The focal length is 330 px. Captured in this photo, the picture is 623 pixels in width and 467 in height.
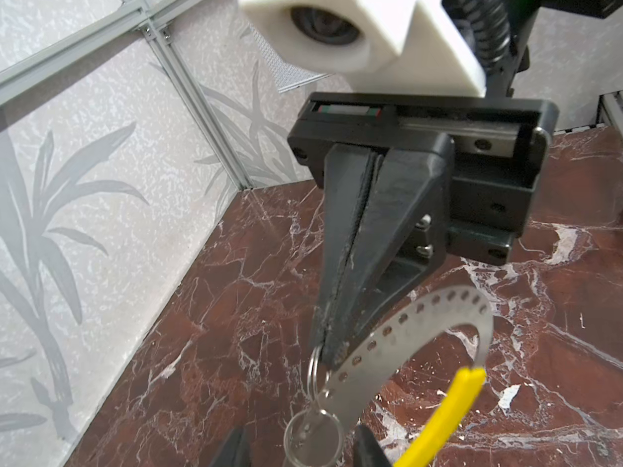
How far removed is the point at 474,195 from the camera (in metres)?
0.137

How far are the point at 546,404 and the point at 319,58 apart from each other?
346mm

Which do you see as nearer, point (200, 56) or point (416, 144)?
point (416, 144)

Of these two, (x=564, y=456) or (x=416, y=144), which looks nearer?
(x=416, y=144)

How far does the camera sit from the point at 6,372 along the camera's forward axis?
442mm

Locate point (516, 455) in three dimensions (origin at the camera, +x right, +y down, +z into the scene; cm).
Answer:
(17.4, 17.6, 28.0)

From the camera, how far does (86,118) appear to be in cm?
57.2

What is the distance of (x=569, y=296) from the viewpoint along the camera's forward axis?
357 millimetres

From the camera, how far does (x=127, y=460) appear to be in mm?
418

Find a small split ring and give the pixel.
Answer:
(287, 438)

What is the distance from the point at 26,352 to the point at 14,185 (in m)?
0.227

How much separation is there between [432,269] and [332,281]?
58 millimetres

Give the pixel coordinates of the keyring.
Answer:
(403,327)

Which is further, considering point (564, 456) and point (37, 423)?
point (37, 423)

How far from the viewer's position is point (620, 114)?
511 mm

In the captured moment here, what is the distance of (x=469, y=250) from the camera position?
0.515ft

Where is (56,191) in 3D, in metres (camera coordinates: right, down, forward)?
(-0.404, -0.062, 0.521)

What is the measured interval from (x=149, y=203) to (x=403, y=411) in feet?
1.890

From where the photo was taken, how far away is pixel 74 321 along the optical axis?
522 millimetres
